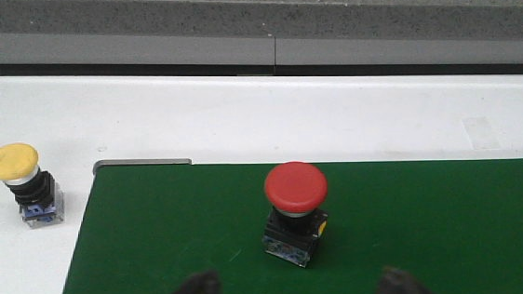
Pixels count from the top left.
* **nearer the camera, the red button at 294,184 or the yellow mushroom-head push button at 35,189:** the red button
